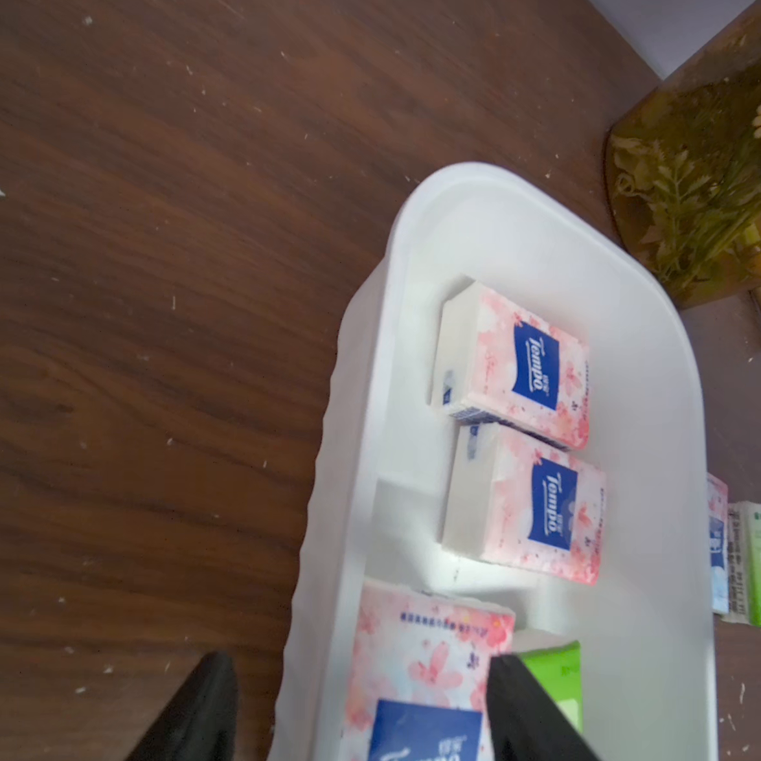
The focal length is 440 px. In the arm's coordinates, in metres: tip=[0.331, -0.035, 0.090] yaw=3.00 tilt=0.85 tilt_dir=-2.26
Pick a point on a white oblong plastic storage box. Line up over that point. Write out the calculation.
White oblong plastic storage box: at (482, 227)
Where the gripper would land: (349, 652)
Offset right in the picture ≈ 0.060 m
Offset up in the picture ≈ 0.133 m
Picture right, in the arm's axes = (cos(yaw), sin(yaw)) = (cos(3.00), sin(3.00)) = (-0.990, 0.141)
Picture up, in the arm's axes = (-sin(yaw), cos(yaw)) = (-0.141, -0.990)
Move = offset right * picture right + offset up * picture up = 0.060 * (-0.990, 0.141) + 0.133 * (-0.141, -0.990) = (-0.078, -0.123) m
Goal = tip + move = (0.331, -0.035) + (-0.078, -0.123) = (0.253, -0.158) m
Length of the move = sqrt((-0.078)^2 + (-0.123)^2) = 0.146 m
Lined up already (within 0.02 m)? 0.146 >= 0.02, so no
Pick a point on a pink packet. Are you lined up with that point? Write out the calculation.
Pink packet: at (524, 505)
Where the gripper would land: (349, 652)
Offset right in the picture ≈ 0.095 m
Offset up in the picture ≈ 0.035 m
Picture right, in the arm's axes = (cos(yaw), sin(yaw)) = (cos(3.00), sin(3.00)) = (-0.990, 0.141)
Picture up, in the arm's axes = (-sin(yaw), cos(yaw)) = (-0.141, -0.990)
Move = offset right * picture right + offset up * picture up = 0.095 * (-0.990, 0.141) + 0.035 * (-0.141, -0.990) = (-0.099, -0.021) m
Goal = tip + move = (0.331, -0.035) + (-0.099, -0.021) = (0.232, -0.056) m
Length of the move = sqrt((-0.099)^2 + (-0.021)^2) = 0.101 m
Lined up (within 0.02 m)? 0.101 >= 0.02, so no
